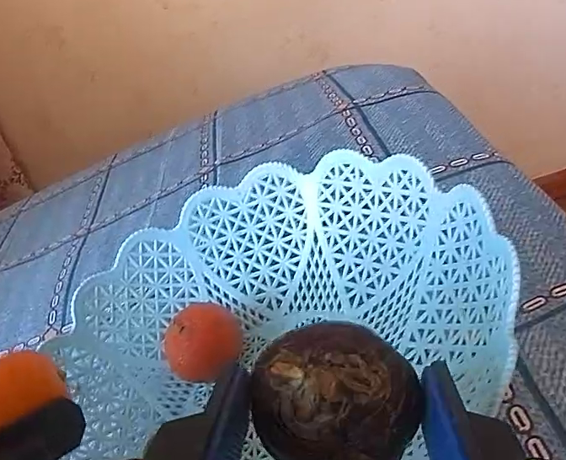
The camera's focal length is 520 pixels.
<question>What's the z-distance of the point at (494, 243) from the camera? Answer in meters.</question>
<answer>0.167 m.</answer>
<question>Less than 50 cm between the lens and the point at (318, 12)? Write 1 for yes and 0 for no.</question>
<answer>0</answer>
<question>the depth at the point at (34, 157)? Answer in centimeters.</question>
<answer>116.5 cm.</answer>
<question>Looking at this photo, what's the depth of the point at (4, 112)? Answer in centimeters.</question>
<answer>109.6 cm.</answer>
